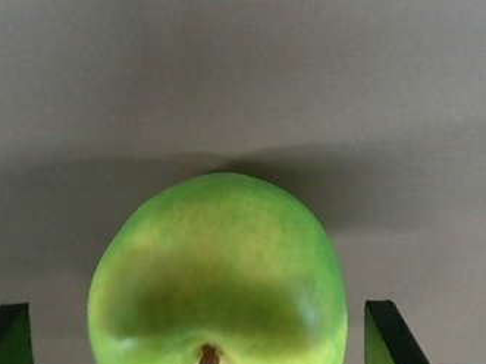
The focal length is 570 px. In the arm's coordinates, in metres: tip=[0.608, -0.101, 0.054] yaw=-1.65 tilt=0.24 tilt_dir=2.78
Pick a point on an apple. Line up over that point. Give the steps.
Apple: at (218, 294)
Going straight down, the gripper lands at: (198, 313)
Gap right in the picture: about 0.007 m
Gap up in the picture: about 0.011 m
Picture right, in the arm's axes = (cos(yaw), sin(yaw)) = (cos(-1.65), sin(-1.65)) = (-0.079, -0.997)
Picture up, in the arm's axes = (-sin(yaw), cos(yaw)) = (0.997, -0.079)
Move = gap right * picture right + gap up * picture up = 0.007 * (-0.079, -0.997) + 0.011 * (0.997, -0.079) = (0.010, -0.008) m
New position = tip + move = (0.608, -0.101) + (0.010, -0.008) = (0.618, -0.109) m
Distance to move = sqrt(0.010^2 + (-0.008)^2) = 0.013 m
Lined up to begin with (within 0.02 m)? 0.013 < 0.02, so yes
